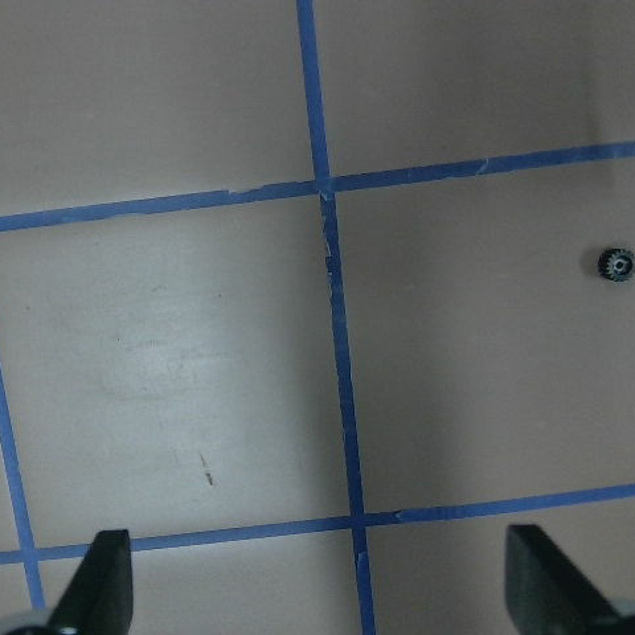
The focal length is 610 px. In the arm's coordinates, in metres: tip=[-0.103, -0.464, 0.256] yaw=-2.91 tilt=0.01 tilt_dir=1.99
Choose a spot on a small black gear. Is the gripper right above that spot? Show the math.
Small black gear: at (617, 263)
Spot straight below the gripper: (286, 355)
Error right in the image ≈ 0.220 m
Error up in the image ≈ 0.058 m
Image right, in the arm's axes = (cos(yaw), sin(yaw)) = (cos(-2.91), sin(-2.91)) = (-0.973, -0.230)
Image up, in the arm's axes = (-sin(yaw), cos(yaw)) = (0.230, -0.973)
Move = error right × image right + error up × image up = 0.220 × (-0.973, -0.230) + 0.058 × (0.230, -0.973) = (-0.201, -0.107) m
Goal = tip + move = (-0.103, -0.464) + (-0.201, -0.107) = (-0.304, -0.571) m
Length of the move = √((-0.201)² + (-0.107)²) = 0.228 m
Lined up (within 0.02 m)? 0.228 ≥ 0.02, so no
